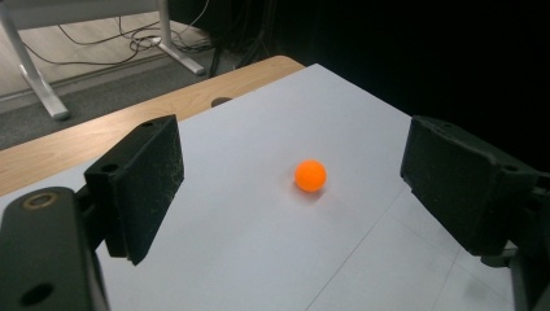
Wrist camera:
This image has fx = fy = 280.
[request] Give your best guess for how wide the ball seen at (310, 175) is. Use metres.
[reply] 0.038 metres
